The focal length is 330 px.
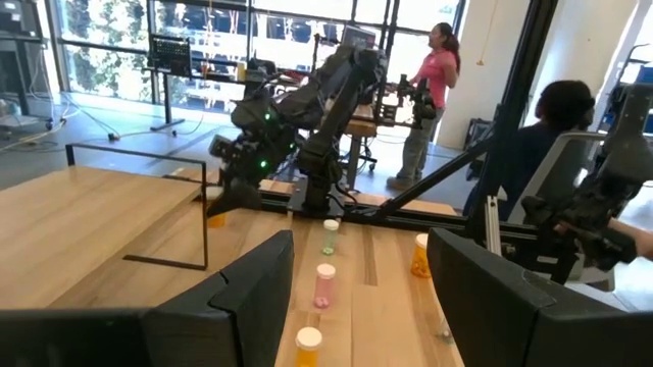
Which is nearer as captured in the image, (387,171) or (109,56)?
(387,171)

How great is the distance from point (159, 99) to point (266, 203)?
4.317 metres

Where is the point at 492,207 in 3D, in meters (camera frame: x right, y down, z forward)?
(0.351, 0.045, 0.710)

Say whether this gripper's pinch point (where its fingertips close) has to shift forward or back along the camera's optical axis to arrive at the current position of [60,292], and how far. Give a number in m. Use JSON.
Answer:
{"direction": "forward", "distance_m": 0.141}

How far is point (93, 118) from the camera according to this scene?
4.056m

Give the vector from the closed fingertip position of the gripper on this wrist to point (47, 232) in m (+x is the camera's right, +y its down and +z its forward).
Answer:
(-0.285, 0.026, 0.209)

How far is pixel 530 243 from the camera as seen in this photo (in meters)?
0.756

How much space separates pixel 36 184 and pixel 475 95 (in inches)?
202.92

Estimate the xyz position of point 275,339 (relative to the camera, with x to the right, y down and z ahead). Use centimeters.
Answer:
(-1.4, 4.0, 8.5)

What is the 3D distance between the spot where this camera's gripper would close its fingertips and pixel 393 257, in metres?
0.555

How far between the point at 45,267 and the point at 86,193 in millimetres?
158

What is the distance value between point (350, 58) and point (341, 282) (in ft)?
1.482

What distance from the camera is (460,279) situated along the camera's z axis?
83 millimetres

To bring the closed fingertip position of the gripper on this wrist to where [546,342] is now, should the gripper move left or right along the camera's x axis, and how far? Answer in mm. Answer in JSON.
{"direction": "right", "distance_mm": 27}

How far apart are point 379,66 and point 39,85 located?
15.305ft

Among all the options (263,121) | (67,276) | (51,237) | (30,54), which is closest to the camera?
(67,276)

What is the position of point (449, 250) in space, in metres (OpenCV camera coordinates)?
(0.033, 0.017, 0.090)

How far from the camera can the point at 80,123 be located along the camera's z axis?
381.0cm

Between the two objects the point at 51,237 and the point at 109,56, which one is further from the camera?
the point at 109,56

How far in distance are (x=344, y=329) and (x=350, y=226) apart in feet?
1.015

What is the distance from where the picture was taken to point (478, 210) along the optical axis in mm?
738

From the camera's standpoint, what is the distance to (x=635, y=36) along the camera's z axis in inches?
145.79

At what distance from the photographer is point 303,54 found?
12.962ft

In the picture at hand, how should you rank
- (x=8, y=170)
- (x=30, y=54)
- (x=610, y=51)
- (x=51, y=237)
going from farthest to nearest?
(x=610, y=51) → (x=30, y=54) → (x=8, y=170) → (x=51, y=237)

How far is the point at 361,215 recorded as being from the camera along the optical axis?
2.483 feet

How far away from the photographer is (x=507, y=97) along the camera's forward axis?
654mm

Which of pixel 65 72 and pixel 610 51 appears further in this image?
pixel 65 72
